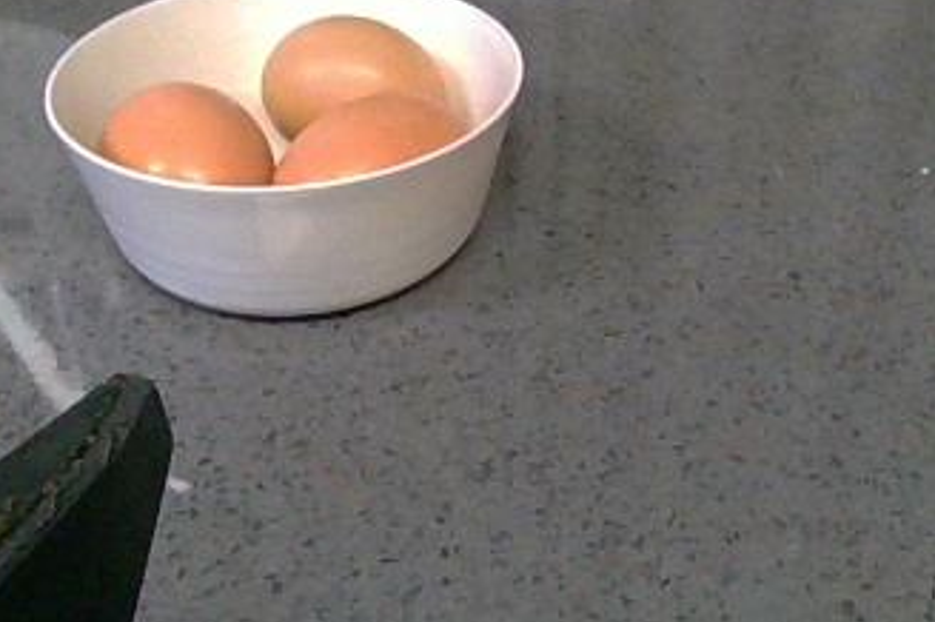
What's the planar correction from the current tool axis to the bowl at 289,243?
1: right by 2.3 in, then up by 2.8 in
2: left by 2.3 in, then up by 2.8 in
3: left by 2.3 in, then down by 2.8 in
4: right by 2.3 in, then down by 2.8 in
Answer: 3
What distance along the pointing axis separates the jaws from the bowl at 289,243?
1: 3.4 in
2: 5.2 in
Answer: 2
